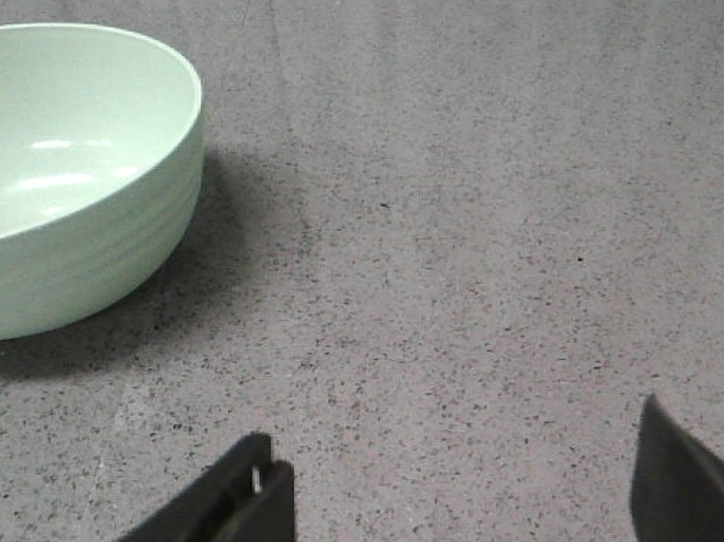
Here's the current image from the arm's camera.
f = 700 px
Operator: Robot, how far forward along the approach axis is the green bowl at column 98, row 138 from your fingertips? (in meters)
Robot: 0.324
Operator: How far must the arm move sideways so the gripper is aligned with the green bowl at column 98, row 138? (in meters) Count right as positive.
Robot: -0.210
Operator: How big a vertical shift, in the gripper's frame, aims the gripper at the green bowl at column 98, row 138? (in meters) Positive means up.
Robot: 0.005
